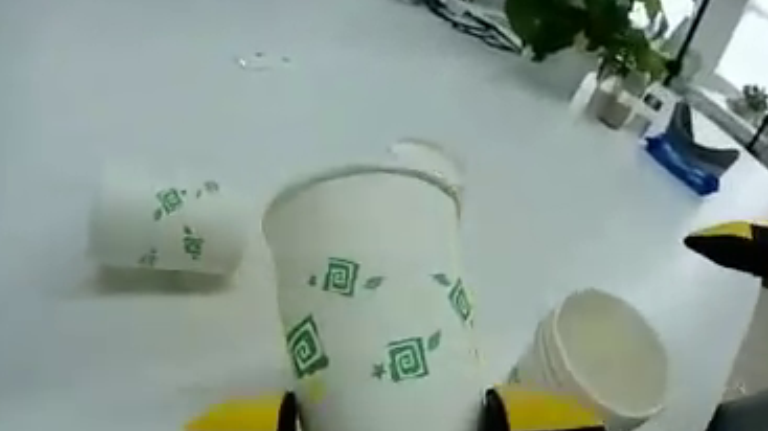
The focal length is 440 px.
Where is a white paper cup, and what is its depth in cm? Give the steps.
Location: (365, 243)
Edge pixels: (285, 332), (472, 304)
Size in pixels = sqrt((472 - 285)^2 + (332 - 304)^2) = 189 px
True size ≈ 5.2 cm
Depth = focal length * true size / size in pixels = 440 * 5.2 / 189 = 12.1 cm
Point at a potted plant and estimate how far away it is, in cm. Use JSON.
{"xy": [574, 13], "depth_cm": 71.1}
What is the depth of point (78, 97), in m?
0.347
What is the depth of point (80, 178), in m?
0.273
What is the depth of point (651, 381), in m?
0.162
